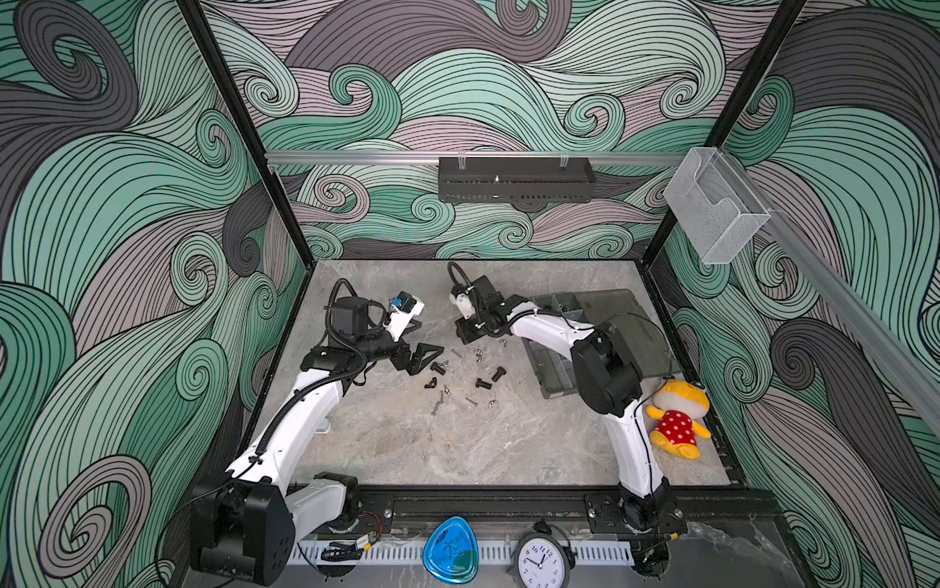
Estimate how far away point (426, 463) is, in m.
0.822
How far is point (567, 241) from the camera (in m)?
1.227
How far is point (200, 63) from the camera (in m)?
0.770
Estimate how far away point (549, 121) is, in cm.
91.3
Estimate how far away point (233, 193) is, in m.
0.875
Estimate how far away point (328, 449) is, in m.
0.841
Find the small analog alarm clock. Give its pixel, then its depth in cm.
(545, 557), 68.0 cm
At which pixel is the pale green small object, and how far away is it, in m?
(323, 428), 0.842 m
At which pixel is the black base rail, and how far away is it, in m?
(706, 511), 0.768 m
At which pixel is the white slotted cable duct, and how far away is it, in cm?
(499, 553), 71.0 cm
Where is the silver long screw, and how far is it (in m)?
(442, 392), 0.929 m
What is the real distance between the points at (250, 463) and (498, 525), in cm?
53.5
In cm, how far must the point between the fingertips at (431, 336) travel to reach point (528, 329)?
22.1
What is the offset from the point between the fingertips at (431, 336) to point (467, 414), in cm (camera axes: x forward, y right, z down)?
11.2, 8.2, 21.0
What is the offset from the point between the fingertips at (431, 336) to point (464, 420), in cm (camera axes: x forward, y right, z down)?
10.4, 7.5, 22.2
